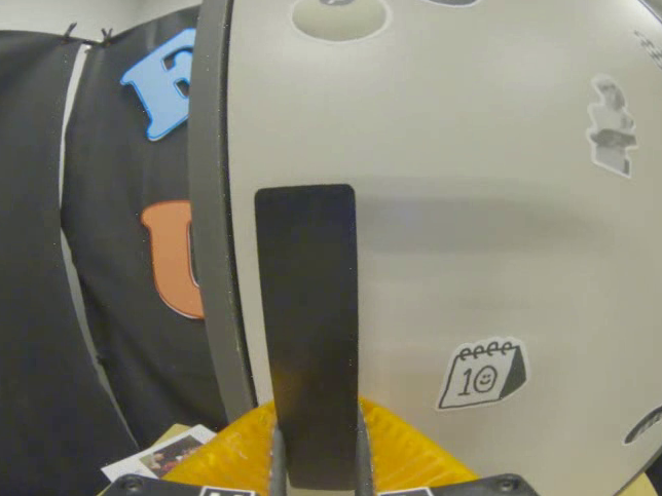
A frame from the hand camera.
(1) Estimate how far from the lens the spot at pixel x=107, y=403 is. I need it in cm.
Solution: 86.0cm
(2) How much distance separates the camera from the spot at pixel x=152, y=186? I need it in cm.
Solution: 79.3cm
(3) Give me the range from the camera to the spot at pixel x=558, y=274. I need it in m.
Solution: 0.140m
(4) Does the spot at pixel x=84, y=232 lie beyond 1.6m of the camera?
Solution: no
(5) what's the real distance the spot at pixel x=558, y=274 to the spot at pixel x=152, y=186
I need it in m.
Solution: 0.899m
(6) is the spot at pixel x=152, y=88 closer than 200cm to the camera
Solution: yes
